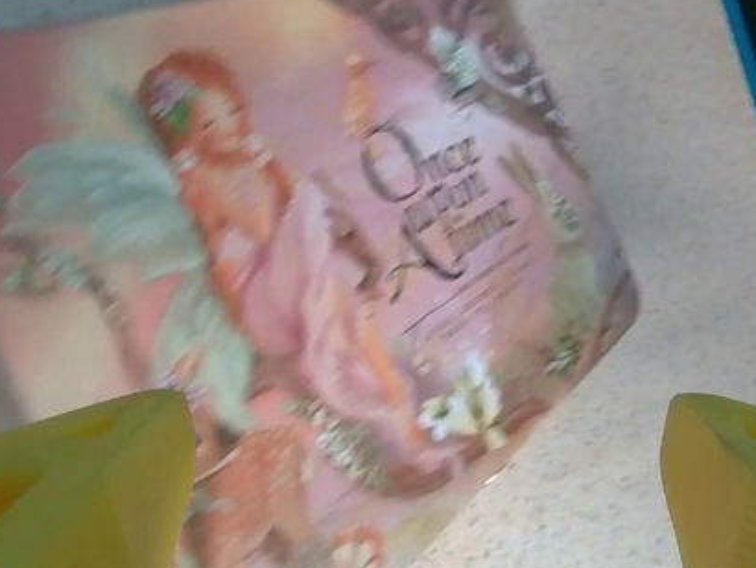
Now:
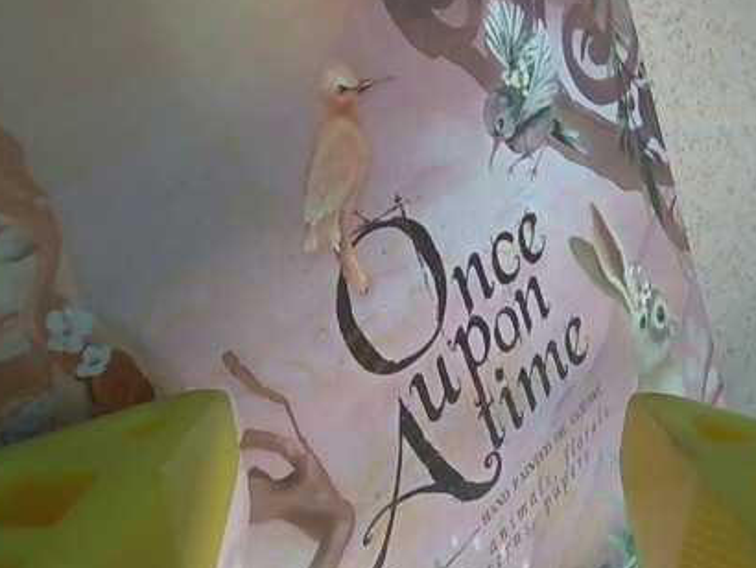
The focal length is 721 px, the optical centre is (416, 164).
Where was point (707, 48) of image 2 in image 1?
[642, 92]
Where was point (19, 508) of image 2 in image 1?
on the gripper
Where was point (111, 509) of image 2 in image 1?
on the gripper
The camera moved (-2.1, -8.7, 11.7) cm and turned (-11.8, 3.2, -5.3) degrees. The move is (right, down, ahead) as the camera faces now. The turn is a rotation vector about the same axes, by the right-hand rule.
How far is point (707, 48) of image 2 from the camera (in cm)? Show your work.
Match in image 1: (642, 92)
Lens distortion: small
Corrected for the turn = (642, 92) rotated by (11.8, -3.2, 5.3) degrees = (619, -40)
Shift in x = 619 - 707 = -88 px
Pixels from centre = 619 - 416 = 203 px
Depth = (focal length * move right - pixels from centre * move ahead) / shift = (721 * (-2.1) - 203 * 11.7) / (-88) = (-1514.1 - 2375.1) / (-88) = -3889.2 / (-88) = 44.2 cm
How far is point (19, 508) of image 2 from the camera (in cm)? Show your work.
Match in image 1: it moves with the camera, so can't triangulate
Estimated depth ≈ 7.0 cm
